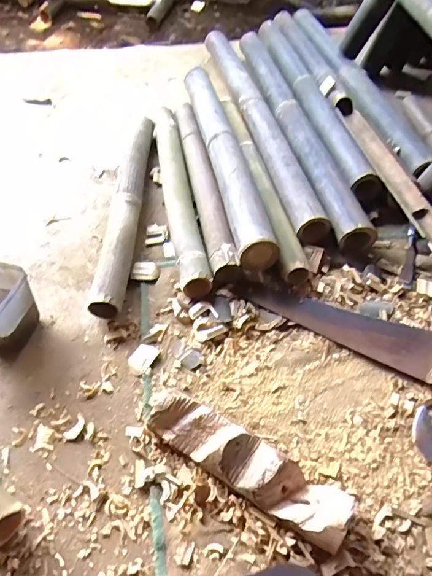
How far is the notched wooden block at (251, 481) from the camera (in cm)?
61.9
